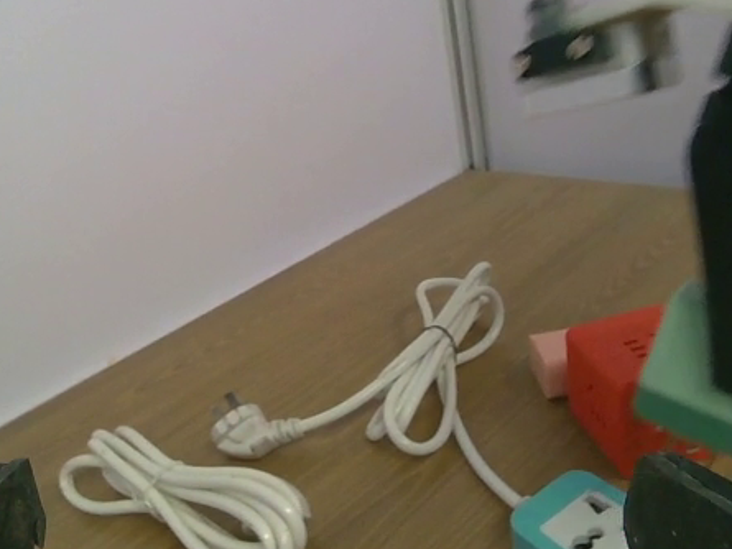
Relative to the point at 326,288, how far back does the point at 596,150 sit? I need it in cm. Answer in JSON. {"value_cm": 15.3}
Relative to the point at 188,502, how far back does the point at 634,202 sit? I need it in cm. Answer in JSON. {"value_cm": 28.4}
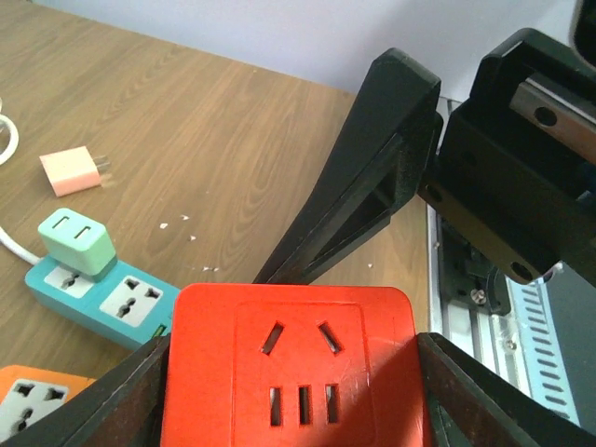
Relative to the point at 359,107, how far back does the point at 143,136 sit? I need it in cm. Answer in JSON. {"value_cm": 33.4}
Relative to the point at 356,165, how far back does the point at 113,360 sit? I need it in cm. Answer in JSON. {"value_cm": 17.6}
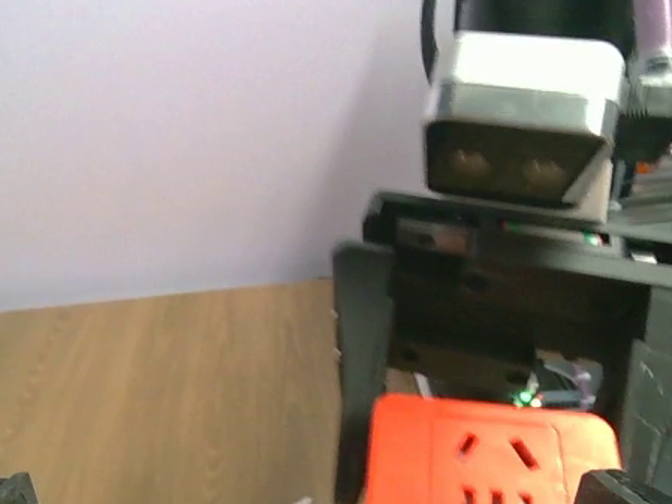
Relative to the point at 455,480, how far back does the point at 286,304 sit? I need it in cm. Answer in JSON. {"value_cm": 57.8}
